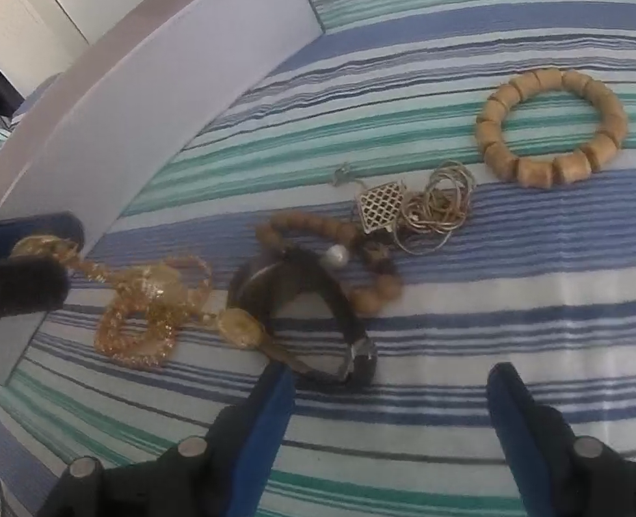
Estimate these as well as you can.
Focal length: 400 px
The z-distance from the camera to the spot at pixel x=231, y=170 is 0.28 meters.
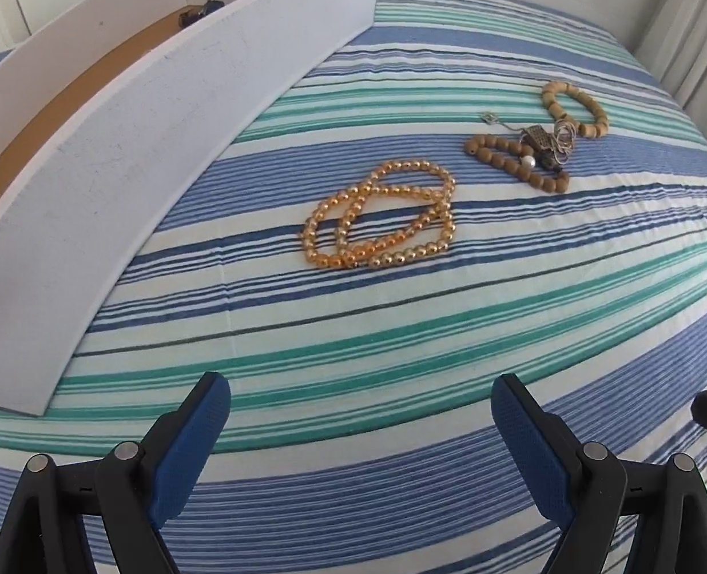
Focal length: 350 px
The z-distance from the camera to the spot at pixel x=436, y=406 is 0.17 meters.
